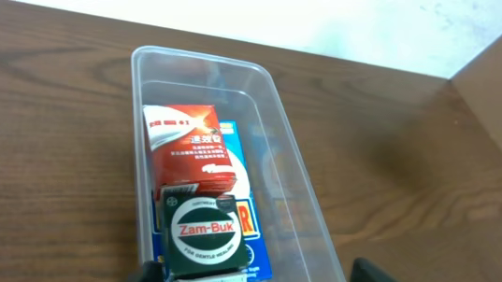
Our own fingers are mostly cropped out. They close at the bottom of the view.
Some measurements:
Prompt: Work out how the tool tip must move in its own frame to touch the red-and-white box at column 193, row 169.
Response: 0.046 metres to the left, then 0.038 metres down, then 0.152 metres forward

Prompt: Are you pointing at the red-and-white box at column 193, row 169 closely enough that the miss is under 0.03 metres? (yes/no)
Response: no

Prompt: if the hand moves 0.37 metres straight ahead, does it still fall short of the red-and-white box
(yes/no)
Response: no

